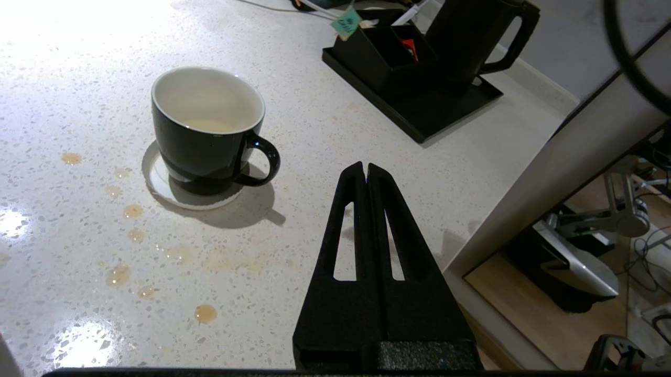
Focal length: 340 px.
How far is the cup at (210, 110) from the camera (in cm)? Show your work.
Real span ≈ 11.6 cm
Edges: (202, 67), (225, 189)
Apparent span = sqrt((225 - 202)^2 + (189 - 67)^2) = 124 px
Distance from the camera = focal length * real span / apparent span = 340 * 11.6 / 124 = 31.8 cm
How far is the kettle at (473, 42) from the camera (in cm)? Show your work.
Real span ≈ 18.4 cm
Edges: (428, 42), (526, 42)
Apparent span = 526 - 428 = 98 px
Distance from the camera = focal length * real span / apparent span = 340 * 18.4 / 98 = 63.8 cm
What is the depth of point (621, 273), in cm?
190.2
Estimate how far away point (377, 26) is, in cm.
59.0
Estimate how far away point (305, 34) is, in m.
0.632
